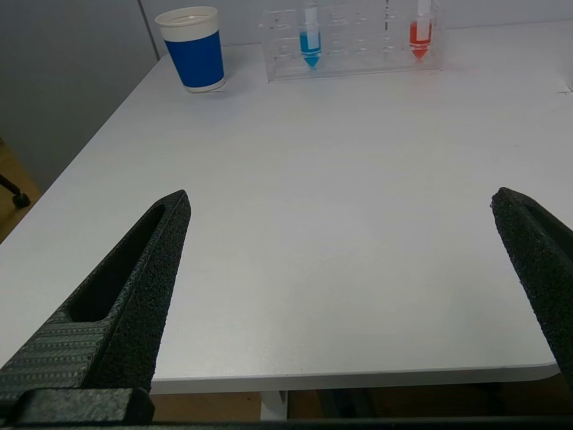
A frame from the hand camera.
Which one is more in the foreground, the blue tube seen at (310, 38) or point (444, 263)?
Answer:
Point (444, 263)
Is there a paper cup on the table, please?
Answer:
Yes, there is
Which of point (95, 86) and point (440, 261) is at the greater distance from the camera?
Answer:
Point (95, 86)
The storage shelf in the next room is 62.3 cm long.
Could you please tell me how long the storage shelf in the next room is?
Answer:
62.3 cm
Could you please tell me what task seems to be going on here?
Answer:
Handling tubes in a rack
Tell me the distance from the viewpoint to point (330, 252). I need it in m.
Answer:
0.284 meters
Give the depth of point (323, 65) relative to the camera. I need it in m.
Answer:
0.540 meters
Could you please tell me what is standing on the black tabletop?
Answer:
The tabletop is actually white, and a cup and a clear rack with tubes are standing on it.
